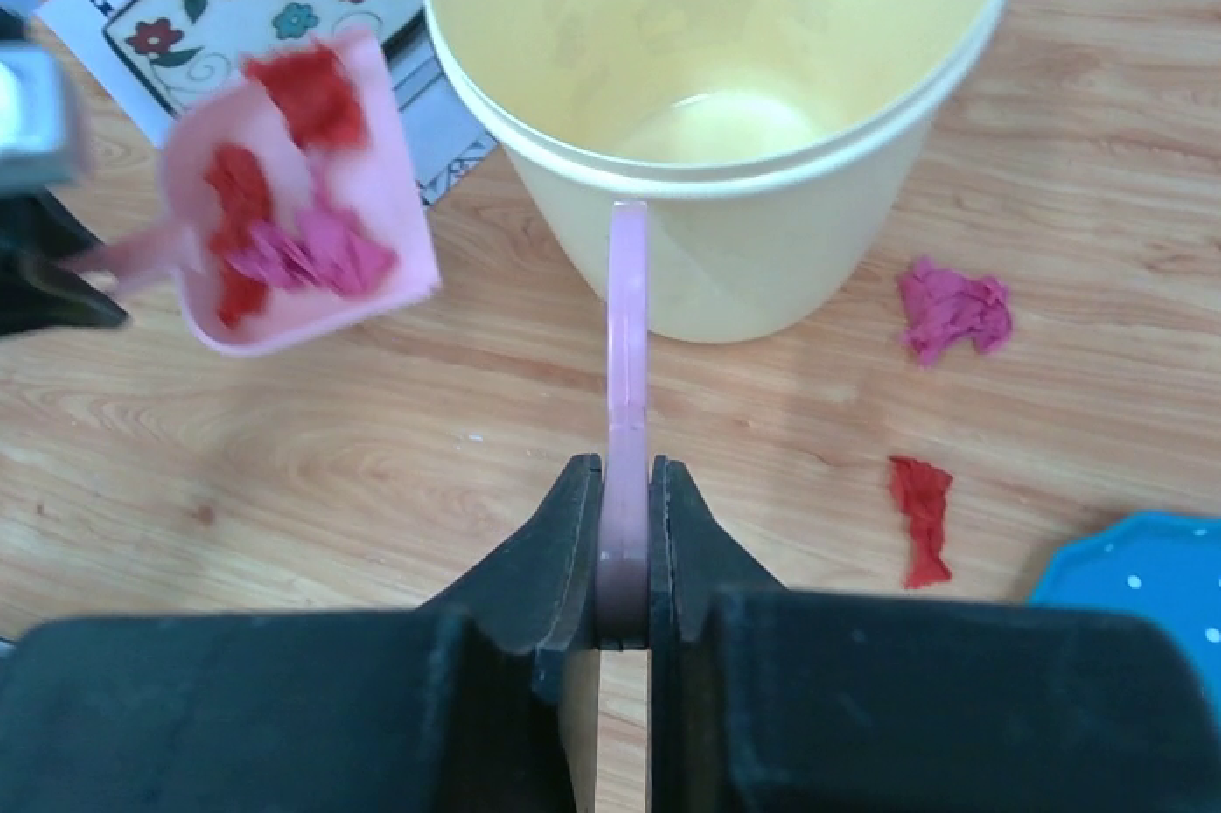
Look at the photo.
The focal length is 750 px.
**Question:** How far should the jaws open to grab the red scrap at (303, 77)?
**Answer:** 3.7 centimeters.

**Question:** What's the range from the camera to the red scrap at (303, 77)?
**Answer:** 35.8 centimeters.

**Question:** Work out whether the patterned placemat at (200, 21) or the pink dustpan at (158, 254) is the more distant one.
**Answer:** The patterned placemat.

